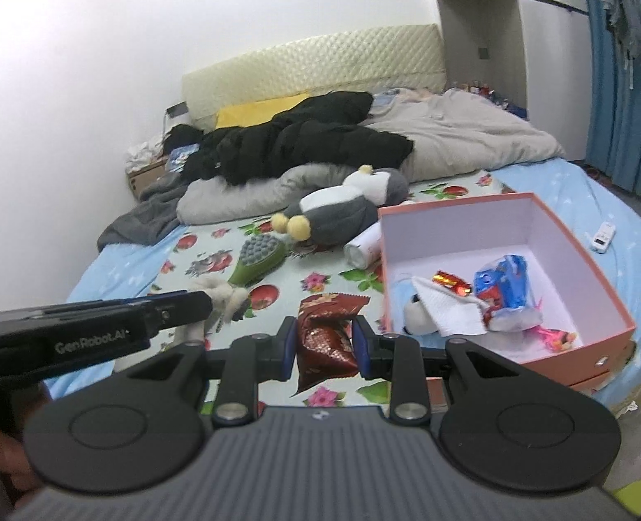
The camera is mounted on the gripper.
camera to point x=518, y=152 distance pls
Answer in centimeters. about 77.6 centimeters
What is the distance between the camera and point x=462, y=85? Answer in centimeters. about 175.0 centimeters
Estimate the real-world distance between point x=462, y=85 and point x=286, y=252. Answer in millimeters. about 1955 millimeters
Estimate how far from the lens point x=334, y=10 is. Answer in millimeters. about 1541 millimeters
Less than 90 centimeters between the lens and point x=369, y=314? yes
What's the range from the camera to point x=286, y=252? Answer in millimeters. about 691 millimeters
